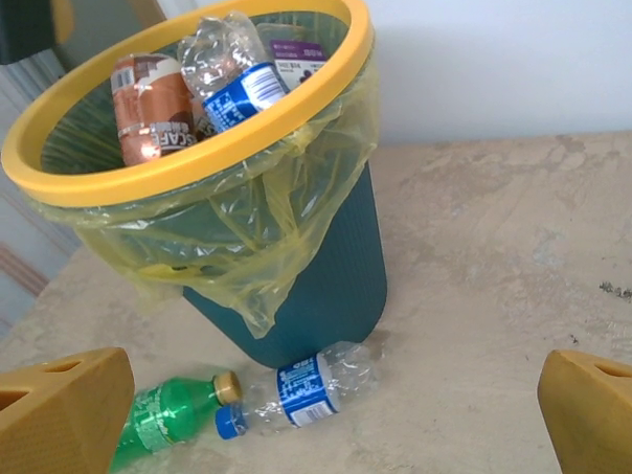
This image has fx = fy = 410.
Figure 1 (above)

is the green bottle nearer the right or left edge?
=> Left.
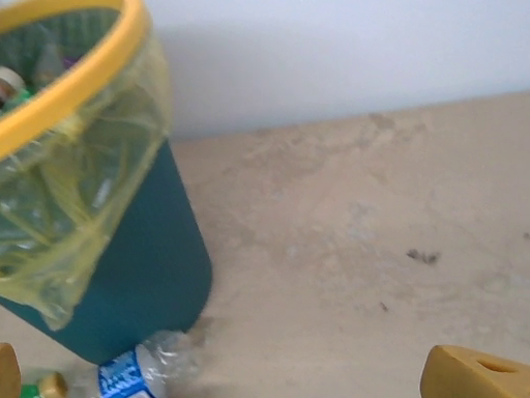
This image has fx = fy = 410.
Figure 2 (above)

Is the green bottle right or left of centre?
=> Left.
